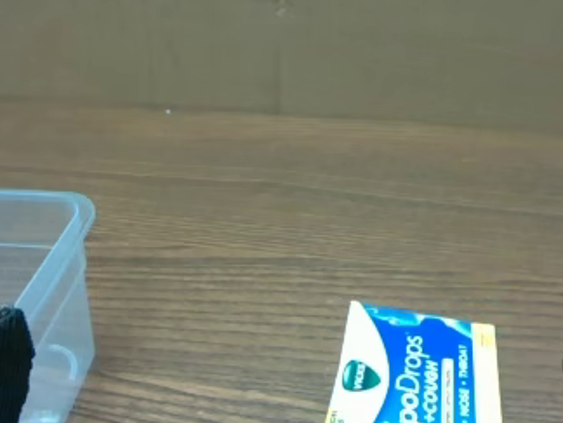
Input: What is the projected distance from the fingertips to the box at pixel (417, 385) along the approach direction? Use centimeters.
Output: About 13 centimeters
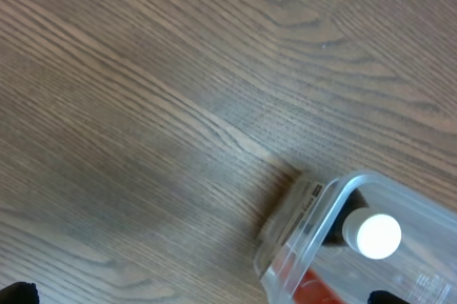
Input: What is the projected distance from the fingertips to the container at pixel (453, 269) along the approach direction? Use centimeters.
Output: About 21 centimeters
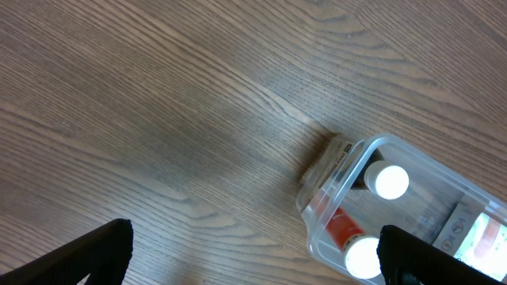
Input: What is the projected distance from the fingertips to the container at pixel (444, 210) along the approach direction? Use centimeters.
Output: About 21 centimeters
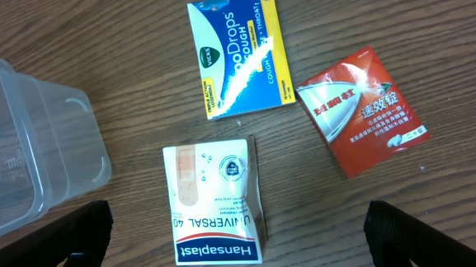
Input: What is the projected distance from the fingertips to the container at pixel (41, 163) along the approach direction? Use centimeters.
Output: About 10 centimeters
